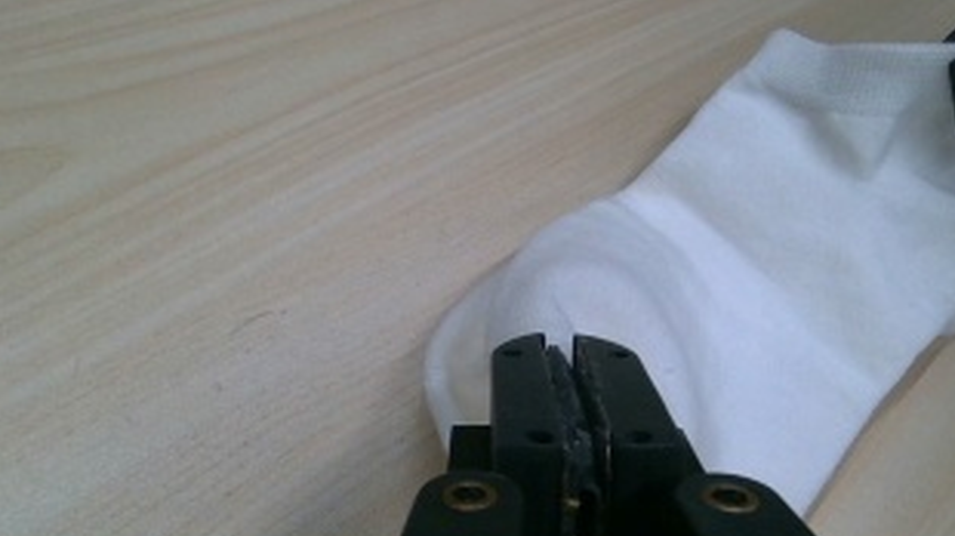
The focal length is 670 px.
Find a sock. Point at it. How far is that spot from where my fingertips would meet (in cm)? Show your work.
Where the fingertips would meet: pixel (559, 405), depth ≈ 11.4 cm
Sock: pixel (799, 247), depth ≈ 16.8 cm
Ahead = object depth − fingertip depth = 16.8 − 11.4 = 5.4 cm
Right of the fingertips ≈ 6.5 cm
Down from the fingertips ≈ -3.6 cm
Distance = √(ahead² + right² + down²) = √(5.4² + 6.5² + (-3.6)²) = 9.2 cm
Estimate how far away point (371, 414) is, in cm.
13.3
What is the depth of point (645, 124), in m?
0.20
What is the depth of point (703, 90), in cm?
21.3
